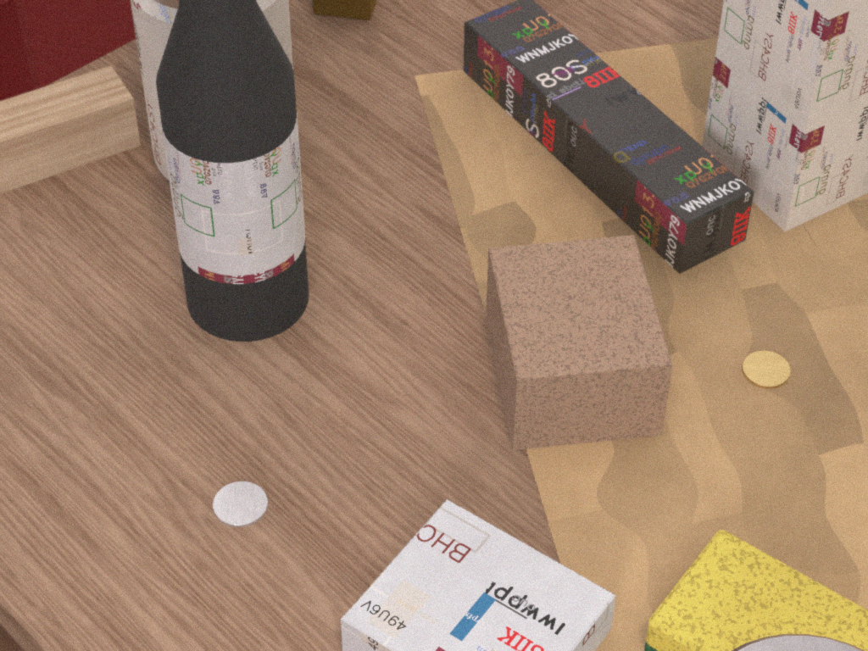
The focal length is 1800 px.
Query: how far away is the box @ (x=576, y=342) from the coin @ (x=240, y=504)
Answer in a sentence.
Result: The vector from the coin @ (x=240, y=504) to the box @ (x=576, y=342) has a length of 165 mm.
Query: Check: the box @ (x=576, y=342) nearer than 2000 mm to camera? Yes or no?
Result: Yes.
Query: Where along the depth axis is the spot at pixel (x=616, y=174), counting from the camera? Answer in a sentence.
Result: The image puts the spot at pixel (x=616, y=174) at a depth of 905 mm.
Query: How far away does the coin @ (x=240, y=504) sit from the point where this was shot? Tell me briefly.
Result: The camera is separated from the coin @ (x=240, y=504) by 794 mm.
